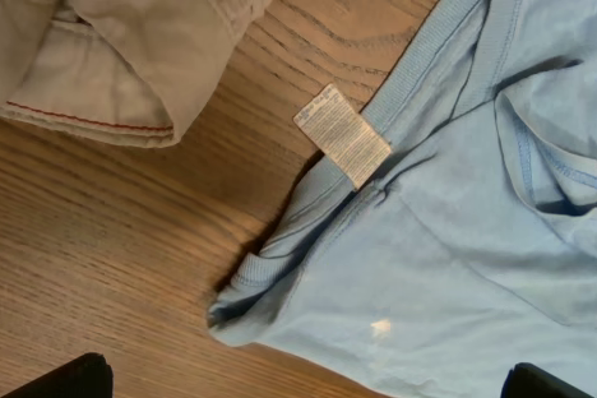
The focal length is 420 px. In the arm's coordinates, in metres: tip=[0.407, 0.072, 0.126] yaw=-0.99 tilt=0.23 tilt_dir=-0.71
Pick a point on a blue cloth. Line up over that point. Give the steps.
Blue cloth: pixel (517, 250)
Where the gripper would land: (253, 199)
Offset right in the picture ≈ 0.161 m
Offset up in the picture ≈ -0.040 m
Picture right, in the arm's axes = (cos(yaw), sin(yaw)) = (cos(-0.99), sin(-0.99)) = (0.549, -0.836)
Picture up, in the arm's axes = (-sin(yaw), cos(yaw)) = (0.836, 0.549)
Move = offset right × picture right + offset up × picture up = 0.161 × (0.549, -0.836) + (-0.040) × (0.836, 0.549) = (0.055, -0.157) m
Target = tip + move = (0.407, 0.072) + (0.055, -0.157) = (0.462, -0.085) m
Distance to move = √(0.055² + (-0.157)²) = 0.166 m
Already lined up (within 0.02 m)? 0.166 ≥ 0.02, so no
